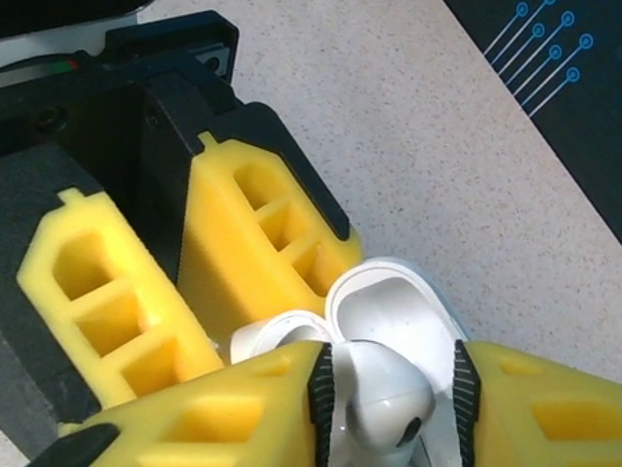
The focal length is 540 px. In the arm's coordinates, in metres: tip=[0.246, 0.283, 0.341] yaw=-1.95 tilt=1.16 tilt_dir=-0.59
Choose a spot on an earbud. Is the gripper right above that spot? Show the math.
Earbud: at (389, 406)
Spot straight below the gripper: (392, 367)
Gap right in the image ≈ -0.001 m
Gap up in the image ≈ -0.007 m
Image right, in the arm's axes = (cos(yaw), sin(yaw)) = (cos(-1.95), sin(-1.95)) = (-0.370, -0.929)
Image up, in the arm's axes = (-sin(yaw), cos(yaw)) = (0.929, -0.370)
Move = gap right · image right + gap up · image up = -0.001 · (-0.370, -0.929) + (-0.007) · (0.929, -0.370) = (-0.006, 0.004) m
New position = tip + move = (0.246, 0.283) + (-0.006, 0.004) = (0.240, 0.287) m
Length of the move = √((-0.006)² + 0.004²) = 0.007 m
Lined up (within 0.02 m)? 0.007 < 0.02, so yes
